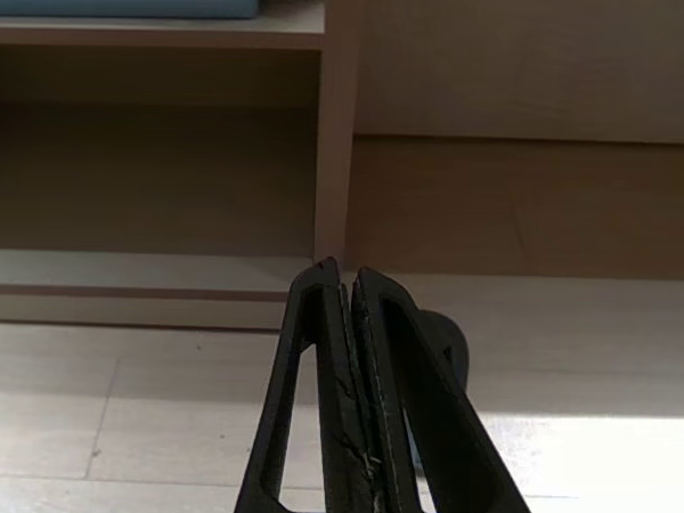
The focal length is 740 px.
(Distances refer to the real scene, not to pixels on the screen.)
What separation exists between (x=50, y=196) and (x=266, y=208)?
0.334m

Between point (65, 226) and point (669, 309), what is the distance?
2.934 feet

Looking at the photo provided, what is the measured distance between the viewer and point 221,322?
1.016 meters

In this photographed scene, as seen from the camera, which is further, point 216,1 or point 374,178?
point 374,178

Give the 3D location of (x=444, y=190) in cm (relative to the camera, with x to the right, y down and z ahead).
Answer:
(17.2, -11.1, 130.0)

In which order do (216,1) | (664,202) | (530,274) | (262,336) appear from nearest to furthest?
(216,1), (262,336), (530,274), (664,202)

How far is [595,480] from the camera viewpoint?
34.38 inches

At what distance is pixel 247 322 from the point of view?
1.016m

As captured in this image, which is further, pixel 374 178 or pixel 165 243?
pixel 374 178

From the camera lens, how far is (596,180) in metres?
1.347

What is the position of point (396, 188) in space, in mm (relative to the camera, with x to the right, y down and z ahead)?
(90, -116, 1298)

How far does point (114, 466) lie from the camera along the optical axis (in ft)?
2.772

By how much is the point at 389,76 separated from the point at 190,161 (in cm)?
40.3

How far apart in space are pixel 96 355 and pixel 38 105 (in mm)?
566

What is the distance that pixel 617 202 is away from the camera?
1.301 metres

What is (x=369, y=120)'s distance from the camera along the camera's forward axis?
1.404 meters

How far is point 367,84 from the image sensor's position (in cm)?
137.1

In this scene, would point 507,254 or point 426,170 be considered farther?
point 426,170

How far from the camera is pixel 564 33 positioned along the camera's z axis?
4.319 feet

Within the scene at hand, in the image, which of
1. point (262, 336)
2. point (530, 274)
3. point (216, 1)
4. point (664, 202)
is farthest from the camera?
point (664, 202)

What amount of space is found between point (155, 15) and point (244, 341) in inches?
17.38

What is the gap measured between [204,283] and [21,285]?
0.818 ft

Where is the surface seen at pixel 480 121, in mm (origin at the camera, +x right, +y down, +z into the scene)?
(255, -251, 1423)
